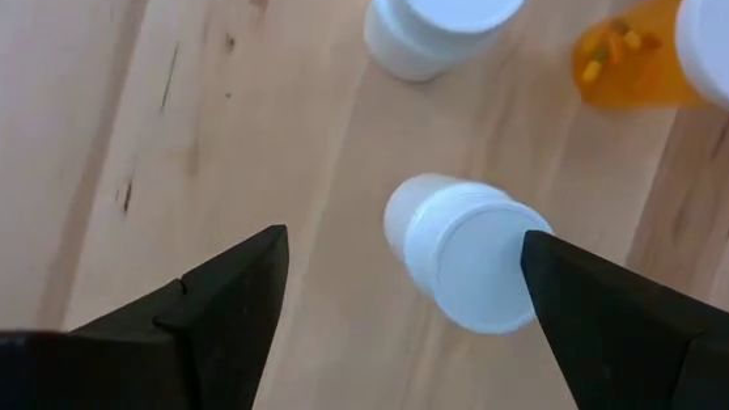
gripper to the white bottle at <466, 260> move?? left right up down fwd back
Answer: right: 0.013 m; down: 0.001 m; back: 0.002 m
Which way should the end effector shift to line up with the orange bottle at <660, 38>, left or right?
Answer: right
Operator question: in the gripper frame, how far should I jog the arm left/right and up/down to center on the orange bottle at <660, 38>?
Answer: right: 0.074 m; up: 0.052 m
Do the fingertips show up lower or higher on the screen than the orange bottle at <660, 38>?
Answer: lower
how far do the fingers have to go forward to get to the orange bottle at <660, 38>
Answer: about 0.035 m
